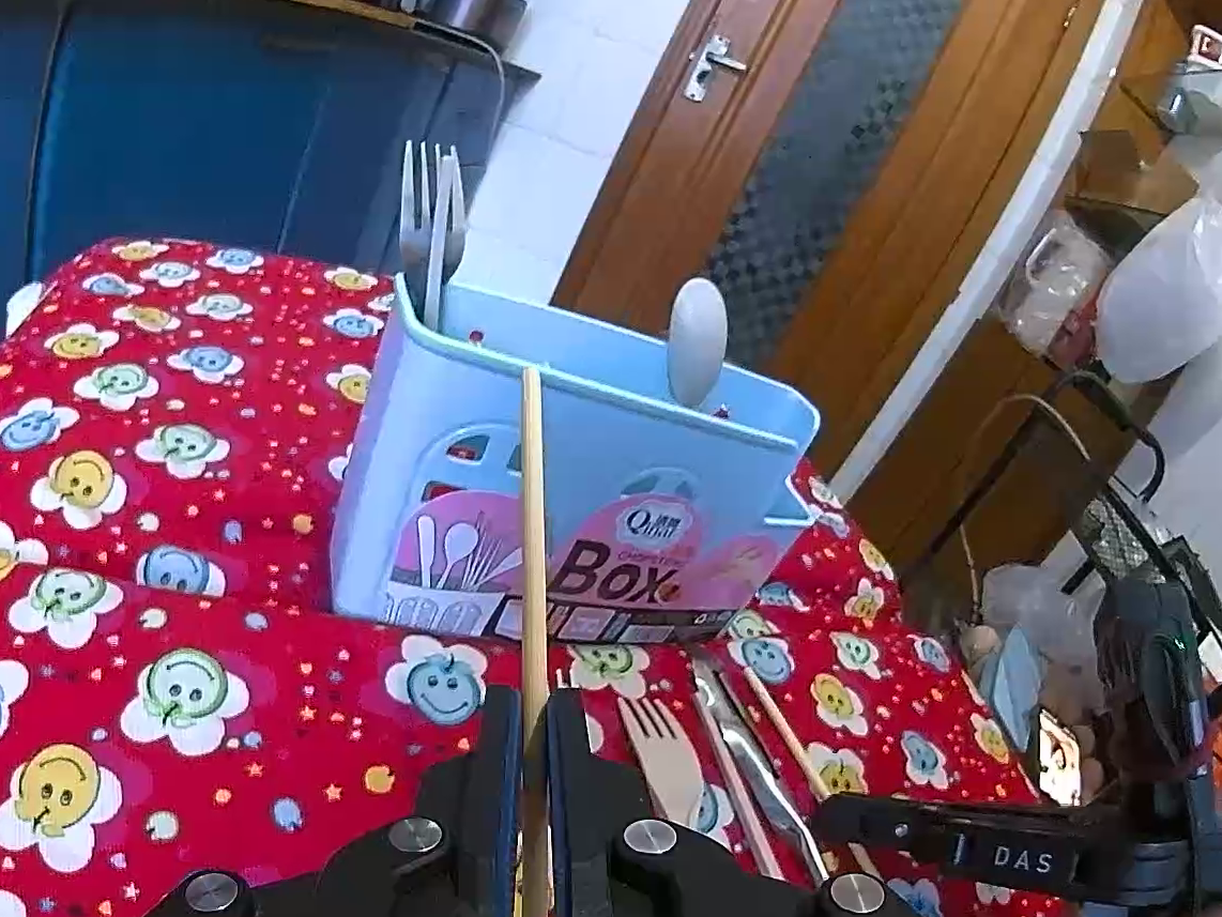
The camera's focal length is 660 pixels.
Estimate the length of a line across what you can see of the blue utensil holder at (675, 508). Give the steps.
Real size ≈ 11.4 cm
Edges: (550, 610), (621, 327)
Size in pixels = √((621 − 550)² + (610 − 327)²) = 292 px
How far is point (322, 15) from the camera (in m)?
0.632
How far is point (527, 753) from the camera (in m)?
0.114
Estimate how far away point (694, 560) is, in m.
0.257
